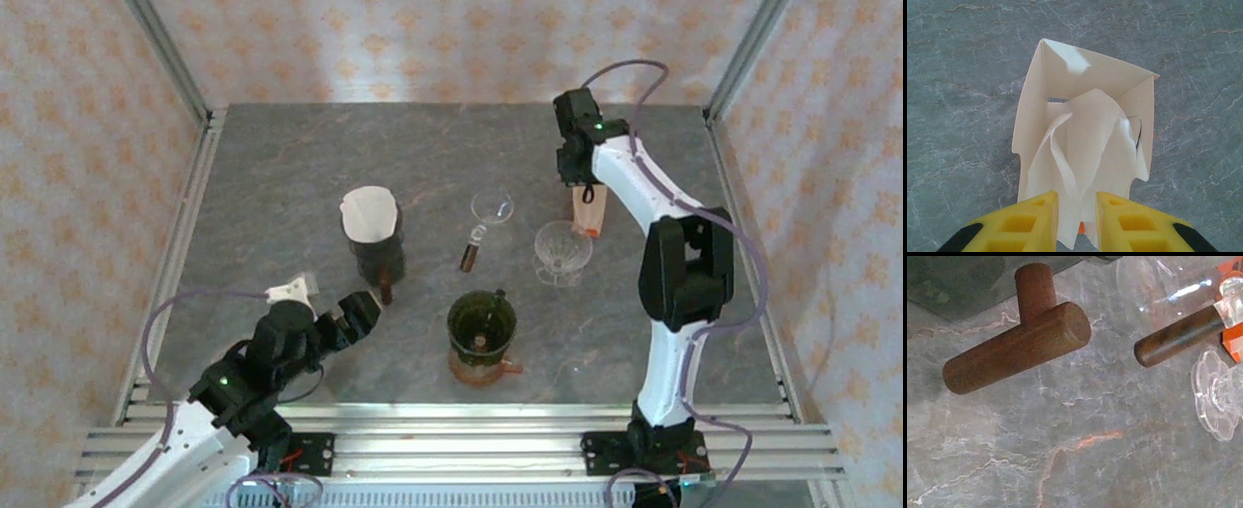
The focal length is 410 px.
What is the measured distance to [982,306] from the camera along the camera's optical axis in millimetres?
208

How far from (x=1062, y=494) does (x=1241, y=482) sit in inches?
11.73

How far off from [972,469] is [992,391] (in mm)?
47

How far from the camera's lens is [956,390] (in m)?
0.199

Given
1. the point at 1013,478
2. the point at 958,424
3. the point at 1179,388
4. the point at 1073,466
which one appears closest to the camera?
the point at 958,424

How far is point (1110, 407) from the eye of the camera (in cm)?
32.6

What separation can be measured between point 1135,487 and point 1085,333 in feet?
0.664

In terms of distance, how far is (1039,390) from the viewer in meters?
0.270

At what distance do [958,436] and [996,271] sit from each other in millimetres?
93

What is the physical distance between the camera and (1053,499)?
10.35 inches

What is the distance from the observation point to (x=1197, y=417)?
1.428 feet

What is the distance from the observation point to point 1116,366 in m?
0.341

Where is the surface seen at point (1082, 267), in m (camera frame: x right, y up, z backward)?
(0.006, 0.093, -0.332)

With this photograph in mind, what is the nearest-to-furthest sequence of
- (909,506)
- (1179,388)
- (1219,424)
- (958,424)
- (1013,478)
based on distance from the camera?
(909,506) → (958,424) → (1013,478) → (1179,388) → (1219,424)

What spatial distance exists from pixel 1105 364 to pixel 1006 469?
0.131 m

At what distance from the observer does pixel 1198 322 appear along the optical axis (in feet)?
0.970

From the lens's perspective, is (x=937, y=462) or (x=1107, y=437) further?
(x=1107, y=437)

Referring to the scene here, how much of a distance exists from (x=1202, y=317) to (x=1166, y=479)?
150 mm

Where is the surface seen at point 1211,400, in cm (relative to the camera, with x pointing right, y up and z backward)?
(14.2, -1.9, -44.6)

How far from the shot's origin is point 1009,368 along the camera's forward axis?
0.176 m

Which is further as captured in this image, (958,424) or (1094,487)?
(1094,487)

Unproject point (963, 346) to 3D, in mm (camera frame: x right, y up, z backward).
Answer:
(-64, 20, -230)
